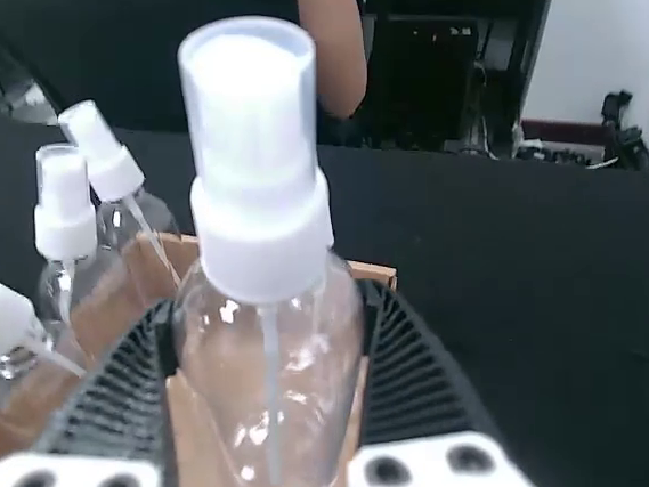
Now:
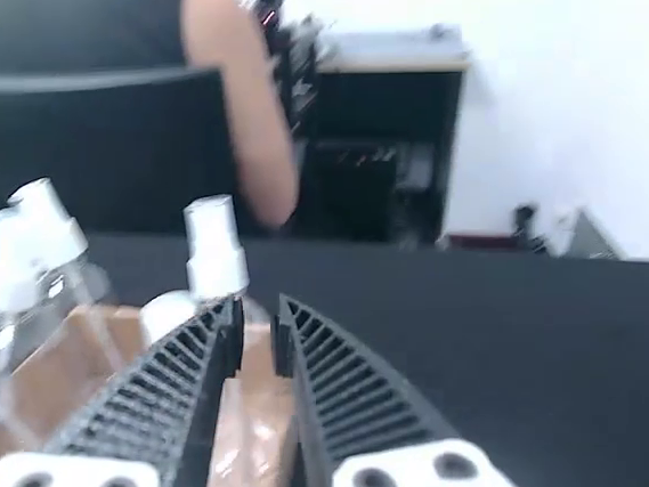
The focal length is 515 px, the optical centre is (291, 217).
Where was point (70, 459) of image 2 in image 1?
on the gripper
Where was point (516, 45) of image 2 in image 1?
out of view
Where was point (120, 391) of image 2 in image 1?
on the gripper
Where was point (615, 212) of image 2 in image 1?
out of view
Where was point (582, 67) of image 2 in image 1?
out of view
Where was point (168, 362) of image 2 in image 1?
on the gripper
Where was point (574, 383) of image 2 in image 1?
out of view
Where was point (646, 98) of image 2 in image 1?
out of view
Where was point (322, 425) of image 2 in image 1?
on the gripper
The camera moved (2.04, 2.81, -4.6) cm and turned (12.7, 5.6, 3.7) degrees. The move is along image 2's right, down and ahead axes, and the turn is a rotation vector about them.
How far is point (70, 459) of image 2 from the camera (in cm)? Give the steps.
Same point in image 1: it moves with the camera, so can't triangulate
Depth ≈ 7.4 cm
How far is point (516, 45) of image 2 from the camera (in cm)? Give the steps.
Same point in image 1: out of view, so can't triangulate
Depth ≈ 142.5 cm
